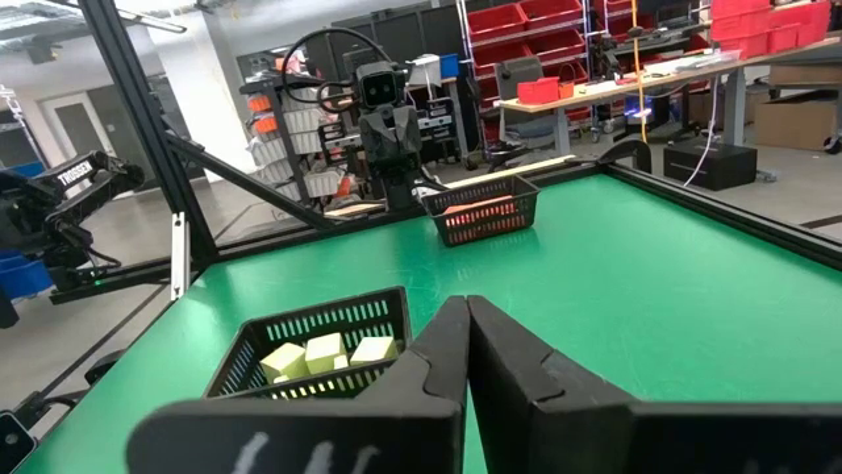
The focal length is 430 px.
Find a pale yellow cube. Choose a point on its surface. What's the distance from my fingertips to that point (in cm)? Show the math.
Where the fingertips would meet: at (466, 313), depth ≈ 10.9 cm
Pale yellow cube: at (372, 344), depth ≈ 35.0 cm
Forward = object depth − fingertip depth = 35.0 − 10.9 = 24.1 cm
Right of the fingertips ≈ -5.3 cm
Down from the fingertips ≈ 6.7 cm
Distance = √(forward² + right² + down²) = √(24.1² + (-5.3)² + 6.7²) = 25.6 cm
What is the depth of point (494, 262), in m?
0.523
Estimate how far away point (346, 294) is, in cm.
52.6
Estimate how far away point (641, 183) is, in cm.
64.4
